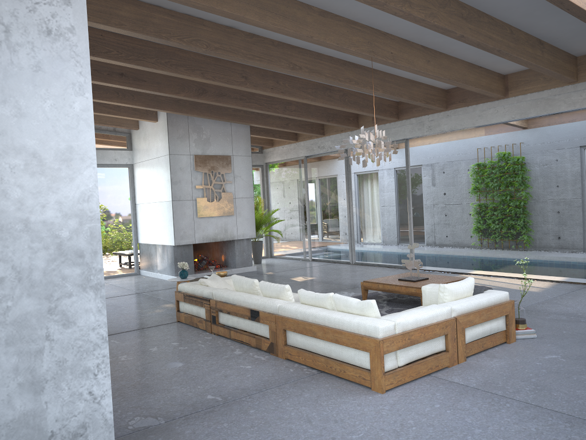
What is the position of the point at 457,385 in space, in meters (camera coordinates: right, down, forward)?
(1.30, 1.31, 4.02)

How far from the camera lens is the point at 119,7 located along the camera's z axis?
585cm

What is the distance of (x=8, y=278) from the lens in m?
1.60

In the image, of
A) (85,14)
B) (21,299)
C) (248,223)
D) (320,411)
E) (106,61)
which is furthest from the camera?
(248,223)

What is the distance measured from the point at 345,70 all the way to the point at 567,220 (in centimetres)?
744

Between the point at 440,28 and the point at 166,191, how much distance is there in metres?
6.85

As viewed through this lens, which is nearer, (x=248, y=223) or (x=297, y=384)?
(x=297, y=384)

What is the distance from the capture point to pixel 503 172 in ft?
43.3

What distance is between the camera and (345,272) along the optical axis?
421 inches

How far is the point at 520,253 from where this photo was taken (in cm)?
1235

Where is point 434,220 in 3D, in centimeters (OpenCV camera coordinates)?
(422, 1, 1520)

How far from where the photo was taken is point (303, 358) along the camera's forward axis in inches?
184

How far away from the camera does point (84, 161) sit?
1.74 metres

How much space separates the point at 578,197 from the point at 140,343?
34.8 ft

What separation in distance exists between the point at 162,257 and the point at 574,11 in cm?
890

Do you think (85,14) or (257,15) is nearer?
(85,14)

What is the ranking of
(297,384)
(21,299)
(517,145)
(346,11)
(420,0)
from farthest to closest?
(517,145) > (346,11) > (420,0) > (297,384) > (21,299)

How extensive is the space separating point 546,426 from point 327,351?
1.79m

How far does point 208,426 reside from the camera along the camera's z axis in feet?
11.5

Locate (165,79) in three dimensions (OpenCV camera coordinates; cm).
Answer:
(-218, -239, 867)

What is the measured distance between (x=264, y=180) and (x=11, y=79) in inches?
512

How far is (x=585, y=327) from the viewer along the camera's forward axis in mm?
5474

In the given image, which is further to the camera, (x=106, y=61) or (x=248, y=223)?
(x=248, y=223)
